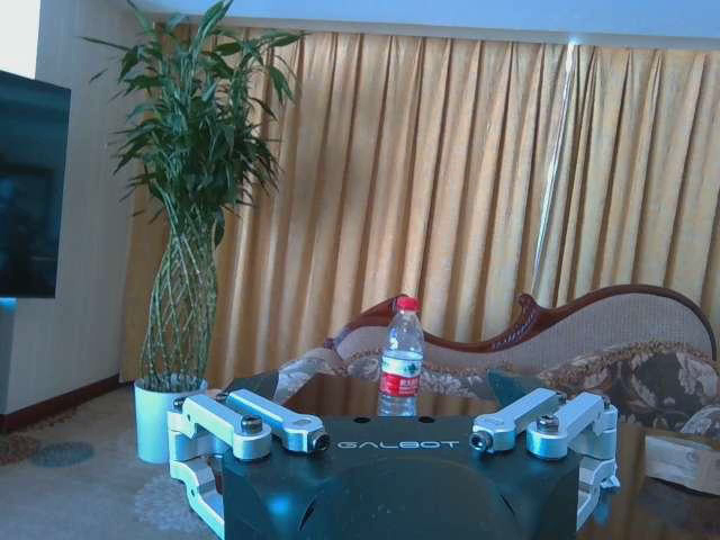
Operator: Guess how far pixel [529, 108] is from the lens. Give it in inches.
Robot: 97.9 inches
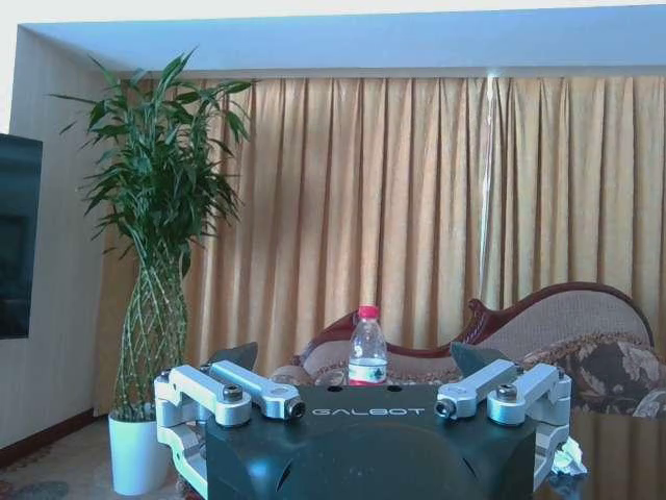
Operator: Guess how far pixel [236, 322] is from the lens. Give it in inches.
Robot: 104.7 inches
